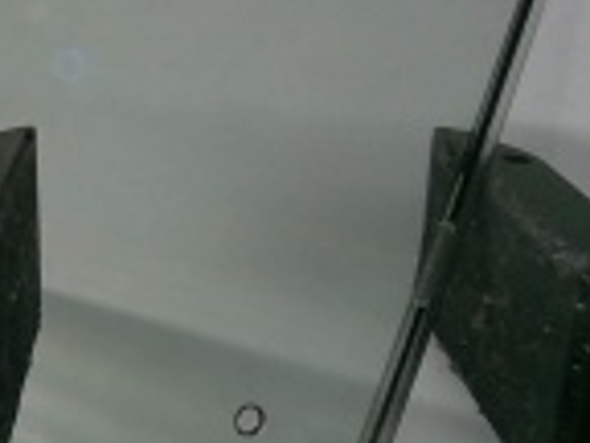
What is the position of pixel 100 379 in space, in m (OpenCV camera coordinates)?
(-0.031, 0.025, 0.141)

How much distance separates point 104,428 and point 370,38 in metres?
0.07

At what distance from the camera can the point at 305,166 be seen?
0.13 m

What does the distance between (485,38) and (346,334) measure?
4.4 cm

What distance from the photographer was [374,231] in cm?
12.5

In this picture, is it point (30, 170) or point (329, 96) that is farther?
point (329, 96)

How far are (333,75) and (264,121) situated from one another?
13mm

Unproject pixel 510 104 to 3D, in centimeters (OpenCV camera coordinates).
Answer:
(2.7, -1.5, 11.8)

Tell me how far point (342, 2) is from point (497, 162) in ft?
0.18

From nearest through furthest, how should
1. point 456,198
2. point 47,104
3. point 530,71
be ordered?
1. point 456,198
2. point 530,71
3. point 47,104

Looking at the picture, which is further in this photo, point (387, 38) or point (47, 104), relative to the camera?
point (47, 104)

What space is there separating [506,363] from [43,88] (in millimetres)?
111

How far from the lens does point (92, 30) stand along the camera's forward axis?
16.1 centimetres

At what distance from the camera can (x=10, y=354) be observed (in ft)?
0.27

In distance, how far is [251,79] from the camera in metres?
0.14

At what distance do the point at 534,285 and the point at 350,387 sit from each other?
0.163ft

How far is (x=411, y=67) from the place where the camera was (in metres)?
0.13

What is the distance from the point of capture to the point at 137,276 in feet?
0.47

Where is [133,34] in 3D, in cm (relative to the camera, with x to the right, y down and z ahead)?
(-2.9, -3.3, 15.6)

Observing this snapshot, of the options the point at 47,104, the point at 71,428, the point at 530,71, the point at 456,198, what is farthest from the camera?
the point at 47,104

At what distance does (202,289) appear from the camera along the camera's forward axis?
136 millimetres

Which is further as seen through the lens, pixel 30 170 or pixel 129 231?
pixel 129 231

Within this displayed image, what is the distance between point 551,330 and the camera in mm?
74
